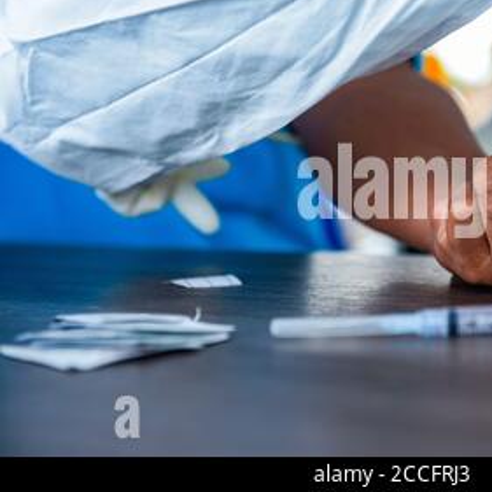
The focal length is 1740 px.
Distance, the alcohol swab packet at x=142, y=323 to the small white paper strip at x=209, y=282? (Unit: cm)
14.3 cm
Quick question, how long is the small white paper strip at x=209, y=282? (Unit: cm)
3.1 cm
What would the alcohol swab packet at x=142, y=323 measure tip to tip? (Unit: cm)
6.3 cm
